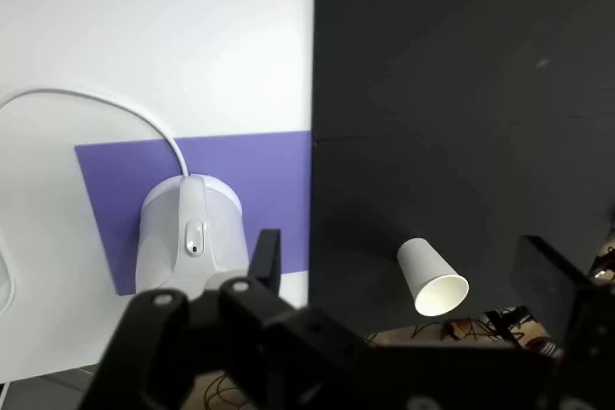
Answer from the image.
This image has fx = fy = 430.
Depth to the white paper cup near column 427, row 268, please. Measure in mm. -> The depth is 673 millimeters.
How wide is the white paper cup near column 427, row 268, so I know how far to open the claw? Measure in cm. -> Somewhere near 7.5 centimeters.
